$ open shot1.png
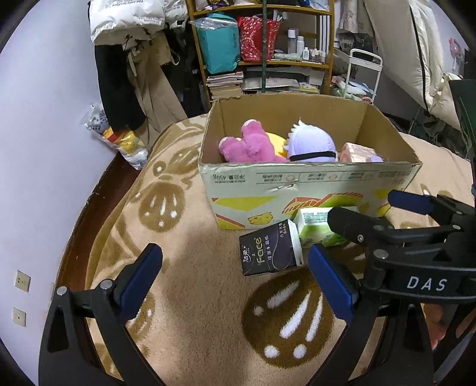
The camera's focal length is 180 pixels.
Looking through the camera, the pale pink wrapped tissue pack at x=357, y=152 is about 20.7 centimetres away.
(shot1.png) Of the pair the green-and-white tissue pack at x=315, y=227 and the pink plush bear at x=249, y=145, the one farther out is the pink plush bear.
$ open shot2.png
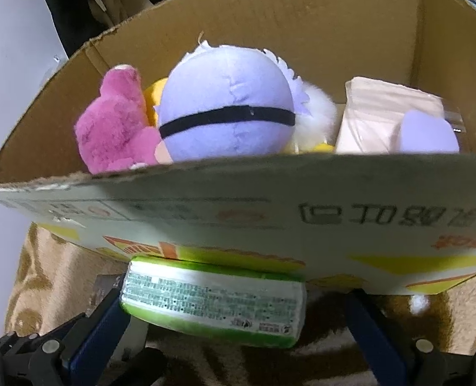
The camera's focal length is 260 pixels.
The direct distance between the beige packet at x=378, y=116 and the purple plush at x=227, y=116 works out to 6.5 centimetres.
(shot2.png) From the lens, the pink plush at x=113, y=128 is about 12.6 centimetres away.
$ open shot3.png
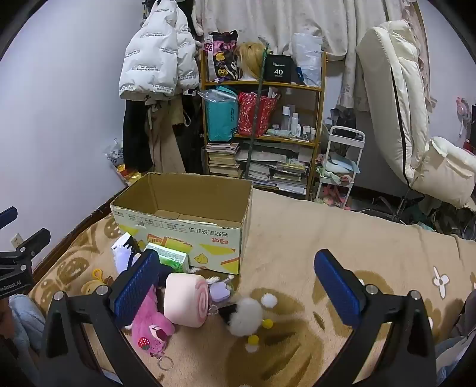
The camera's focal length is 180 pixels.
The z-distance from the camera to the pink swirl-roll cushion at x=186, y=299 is 21.1 centimetres.
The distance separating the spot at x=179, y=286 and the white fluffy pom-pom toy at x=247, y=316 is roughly 10.1 centimetres.
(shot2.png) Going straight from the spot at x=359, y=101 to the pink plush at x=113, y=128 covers 12.4 centimetres.
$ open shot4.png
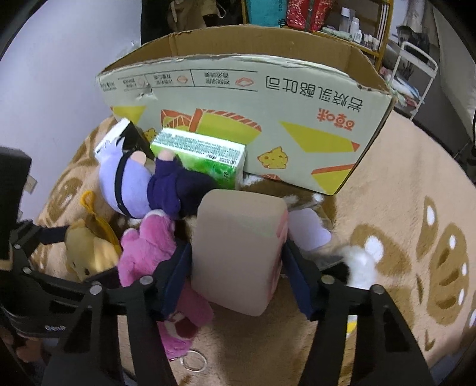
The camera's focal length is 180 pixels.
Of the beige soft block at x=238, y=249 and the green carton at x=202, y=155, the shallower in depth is the beige soft block.
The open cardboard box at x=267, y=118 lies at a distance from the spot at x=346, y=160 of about 6.5 centimetres.
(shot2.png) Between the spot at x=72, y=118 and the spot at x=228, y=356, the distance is 19.2 centimetres.
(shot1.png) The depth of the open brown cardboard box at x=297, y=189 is 15.6 centimetres.
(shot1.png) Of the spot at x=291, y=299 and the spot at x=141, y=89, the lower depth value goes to the spot at x=291, y=299.
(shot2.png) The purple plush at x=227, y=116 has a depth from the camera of 10.2 centimetres.
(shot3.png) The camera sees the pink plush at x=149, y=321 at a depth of 18.9 centimetres.
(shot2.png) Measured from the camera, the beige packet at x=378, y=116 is 9.8 centimetres away.
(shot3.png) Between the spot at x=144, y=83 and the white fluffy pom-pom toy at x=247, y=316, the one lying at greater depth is the spot at x=144, y=83.
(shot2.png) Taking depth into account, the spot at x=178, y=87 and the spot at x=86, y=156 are 7.1 centimetres apart.
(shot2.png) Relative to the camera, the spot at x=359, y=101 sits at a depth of 10.5 centimetres.
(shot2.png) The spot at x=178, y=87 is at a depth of 11.0 centimetres.
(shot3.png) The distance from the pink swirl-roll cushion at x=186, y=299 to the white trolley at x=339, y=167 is 93.2 centimetres.
